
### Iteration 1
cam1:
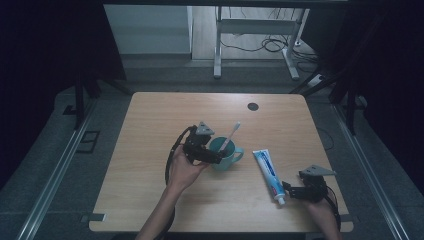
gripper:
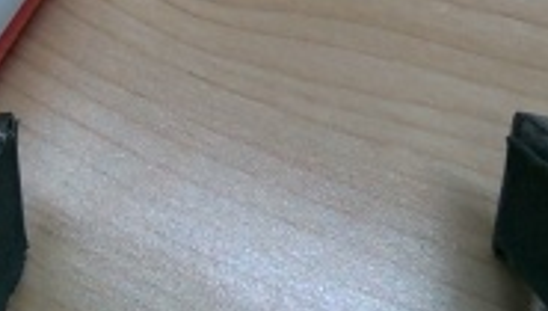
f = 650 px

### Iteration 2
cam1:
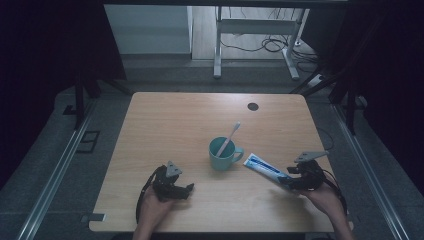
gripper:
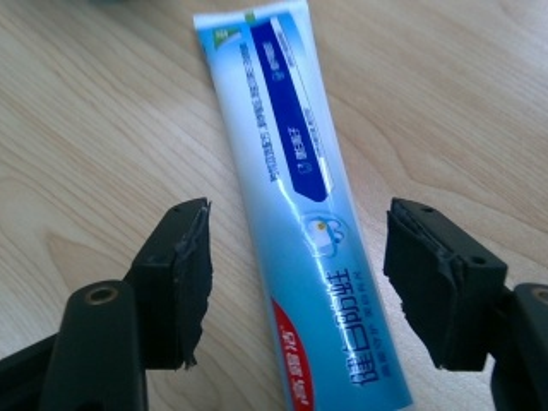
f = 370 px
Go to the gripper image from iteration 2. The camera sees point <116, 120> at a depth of 181 mm.
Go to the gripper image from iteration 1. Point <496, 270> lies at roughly 109 mm from the camera.
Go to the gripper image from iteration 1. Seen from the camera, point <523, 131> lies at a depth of 88 mm.
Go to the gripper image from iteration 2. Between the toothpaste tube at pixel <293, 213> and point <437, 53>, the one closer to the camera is the toothpaste tube at pixel <293, 213>.
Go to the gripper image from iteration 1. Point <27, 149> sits 110 mm from the camera.
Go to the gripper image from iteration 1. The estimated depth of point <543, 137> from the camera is 85 mm.
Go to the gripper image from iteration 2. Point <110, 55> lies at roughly 196 mm from the camera.
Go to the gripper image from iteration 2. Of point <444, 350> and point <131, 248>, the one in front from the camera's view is point <444, 350>.
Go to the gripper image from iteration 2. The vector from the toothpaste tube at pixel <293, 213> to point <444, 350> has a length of 68 mm.
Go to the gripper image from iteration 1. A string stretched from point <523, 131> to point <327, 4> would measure 53 mm.
